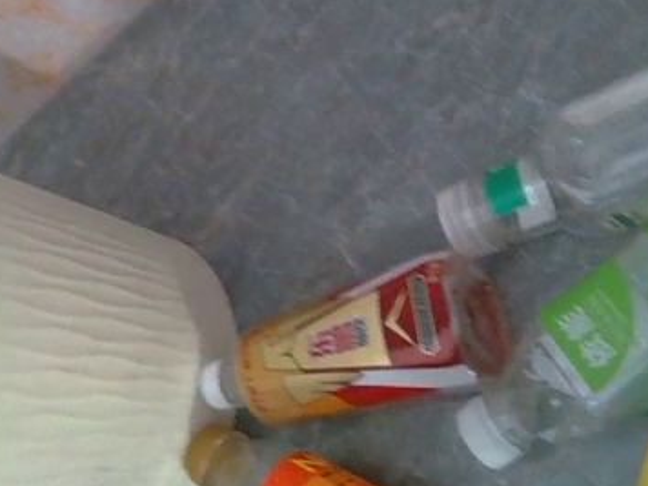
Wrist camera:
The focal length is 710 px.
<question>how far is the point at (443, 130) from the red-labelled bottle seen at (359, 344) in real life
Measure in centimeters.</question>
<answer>The distance is about 14.9 cm.</answer>
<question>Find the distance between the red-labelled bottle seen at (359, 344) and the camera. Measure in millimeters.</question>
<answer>The red-labelled bottle seen at (359, 344) sits about 362 mm away.</answer>
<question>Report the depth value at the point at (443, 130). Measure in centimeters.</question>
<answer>Depth: 43.3 cm.</answer>
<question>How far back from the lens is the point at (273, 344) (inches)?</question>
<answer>It's about 15.4 in away.</answer>
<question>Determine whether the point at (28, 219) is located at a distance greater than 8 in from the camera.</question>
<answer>yes</answer>
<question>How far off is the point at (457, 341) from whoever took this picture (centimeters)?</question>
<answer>Somewhere near 33.5 cm.</answer>
